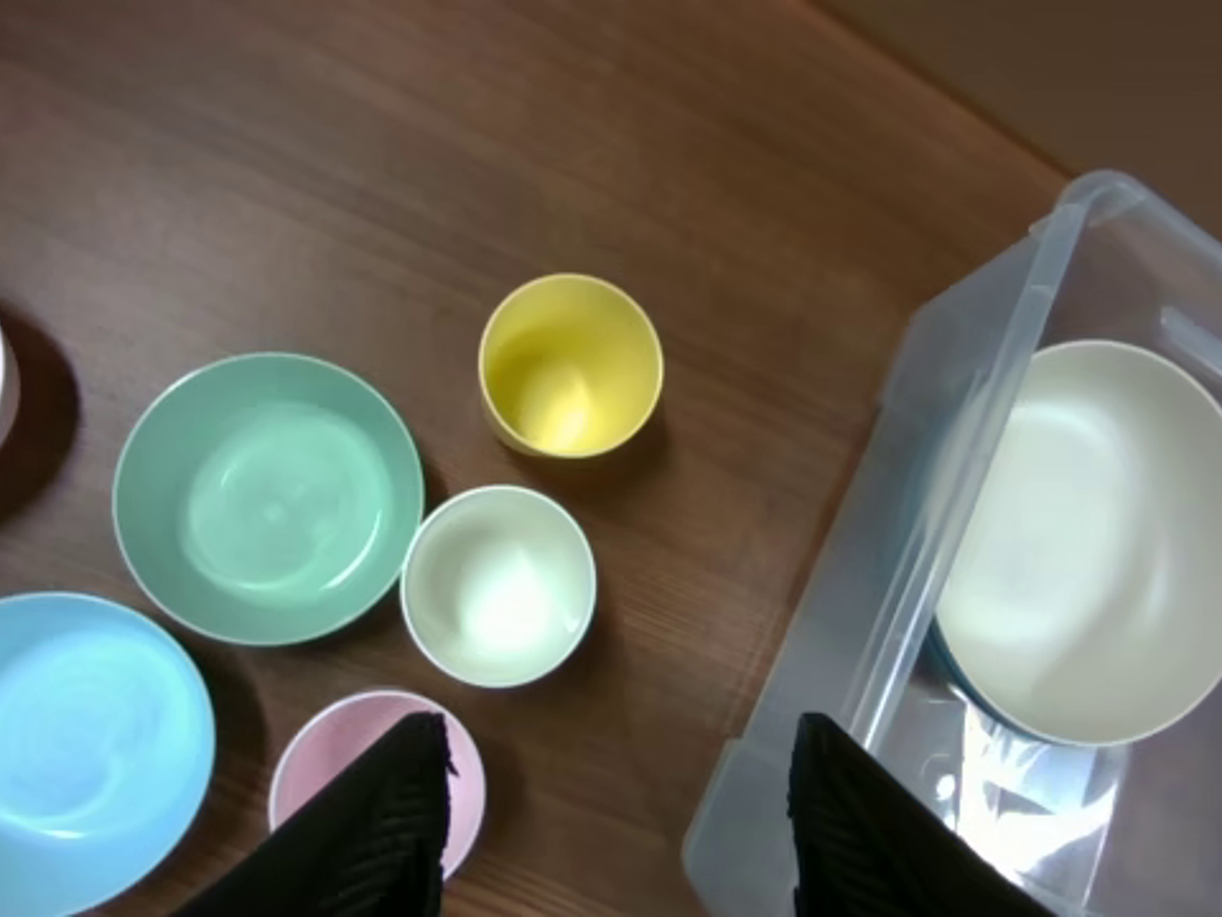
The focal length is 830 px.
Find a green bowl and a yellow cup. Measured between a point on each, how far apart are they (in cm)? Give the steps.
Green bowl: pixel (271, 485), depth: about 38.0 cm
Yellow cup: pixel (568, 360), depth: about 41.7 cm
Offset across the image: about 14.8 cm
Depth offset = 41.7 - 38.0 = 3.7 cm
Total distance = sqrt(offset across the image^2 + depth offset^2) = sqrt(14.8^2 + 3.7^2) = 15.3 cm
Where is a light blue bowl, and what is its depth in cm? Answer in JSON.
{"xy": [31, 742], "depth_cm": 34.2}
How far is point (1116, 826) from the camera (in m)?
0.48
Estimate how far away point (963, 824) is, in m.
0.45
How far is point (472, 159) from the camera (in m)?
0.42
